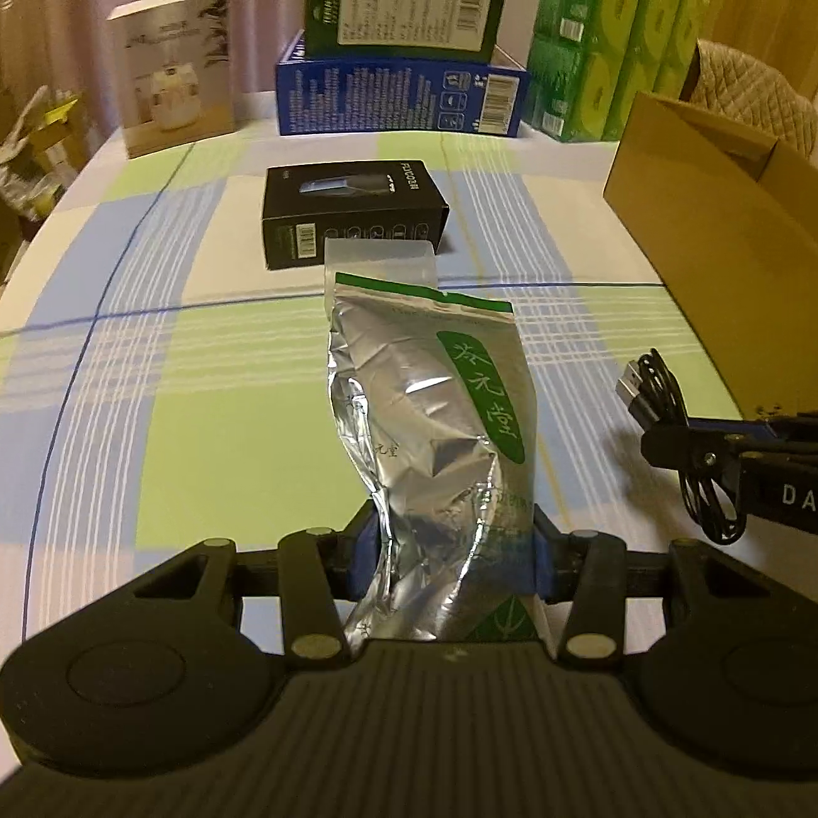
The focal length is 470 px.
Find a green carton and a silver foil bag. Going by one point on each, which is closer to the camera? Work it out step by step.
Green carton: pixel (654, 18), depth ≈ 40.8 cm
Silver foil bag: pixel (430, 387), depth ≈ 14.1 cm
Depths: 14.1 < 40.8
Answer: silver foil bag
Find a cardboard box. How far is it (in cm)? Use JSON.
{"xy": [804, 305], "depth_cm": 22.3}
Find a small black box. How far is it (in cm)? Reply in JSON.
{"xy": [332, 200], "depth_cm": 29.7}
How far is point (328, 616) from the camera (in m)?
0.07
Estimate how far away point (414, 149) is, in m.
0.45
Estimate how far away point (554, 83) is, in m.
0.47
